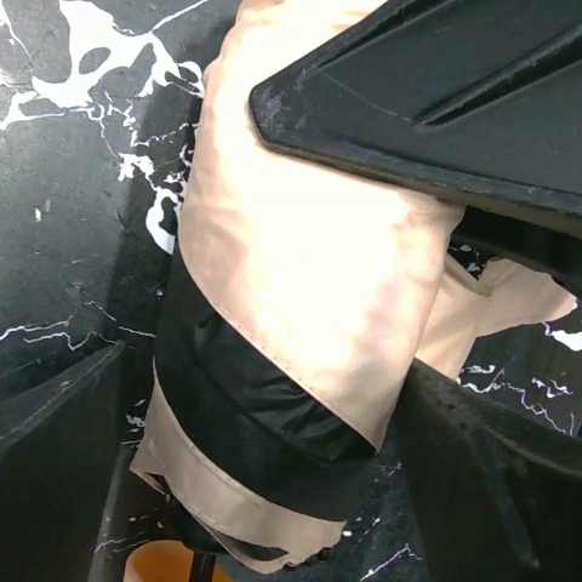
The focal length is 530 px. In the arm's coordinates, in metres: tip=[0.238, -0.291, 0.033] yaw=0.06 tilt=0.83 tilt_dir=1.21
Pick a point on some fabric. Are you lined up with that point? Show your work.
Fabric: at (319, 291)
Going straight down, the gripper lands at: (253, 358)
Offset right in the image ≈ -0.002 m
Offset up in the image ≈ 0.024 m
Image right, in the arm's axes = (cos(yaw), sin(yaw)) = (cos(0.06), sin(0.06)) = (0.998, 0.060)
Image up, in the arm's axes = (-sin(yaw), cos(yaw)) = (-0.060, 0.998)
Move = offset right × image right + offset up × image up = -0.002 × (0.998, 0.060) + 0.024 × (-0.060, 0.998) = (-0.003, 0.024) m
Goal = tip + move = (0.238, -0.291) + (-0.003, 0.024) = (0.235, -0.267) m
Distance to move = √((-0.003)² + 0.024²) = 0.024 m
Lined up (within 0.02 m)? 0.024 ≥ 0.02, so no
